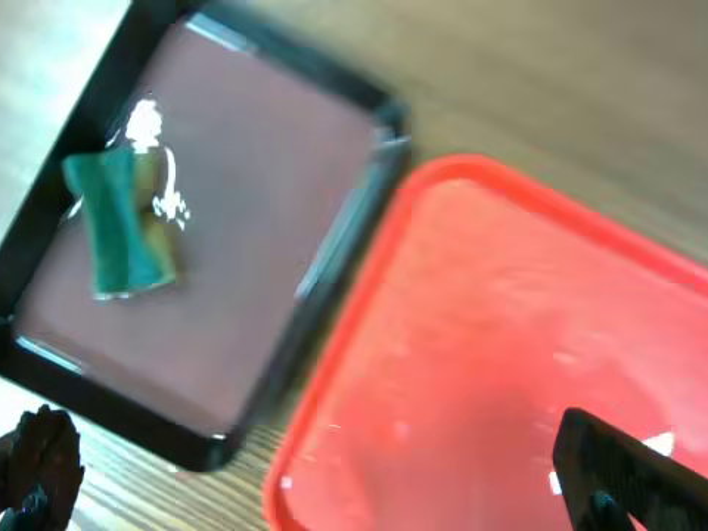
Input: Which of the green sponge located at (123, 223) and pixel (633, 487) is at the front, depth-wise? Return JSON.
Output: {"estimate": "pixel (633, 487)"}
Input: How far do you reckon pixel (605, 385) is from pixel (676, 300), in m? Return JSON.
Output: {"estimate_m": 0.080}
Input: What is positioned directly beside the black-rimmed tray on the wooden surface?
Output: A red tray is positioned next to the black-rimmed tray.
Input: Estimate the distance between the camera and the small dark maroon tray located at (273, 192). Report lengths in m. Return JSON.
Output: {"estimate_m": 0.322}
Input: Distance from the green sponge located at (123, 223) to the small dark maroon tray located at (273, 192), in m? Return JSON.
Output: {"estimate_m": 0.098}
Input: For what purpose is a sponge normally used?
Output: A sponge is normally used for washing and scrubbing dishes or other surfaces.
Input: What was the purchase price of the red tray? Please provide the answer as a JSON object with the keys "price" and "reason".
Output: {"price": null, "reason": "The purchase price cannot be determined from the photo."}
